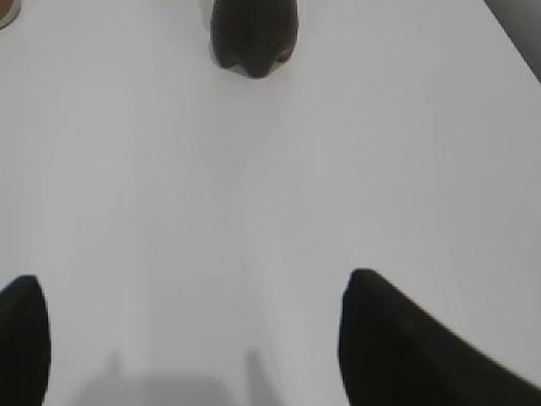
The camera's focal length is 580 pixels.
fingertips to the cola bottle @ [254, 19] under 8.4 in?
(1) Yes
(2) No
2
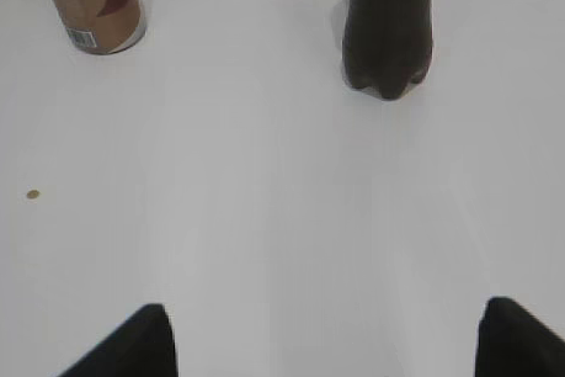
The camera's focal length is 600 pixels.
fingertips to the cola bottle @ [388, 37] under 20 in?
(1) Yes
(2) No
1
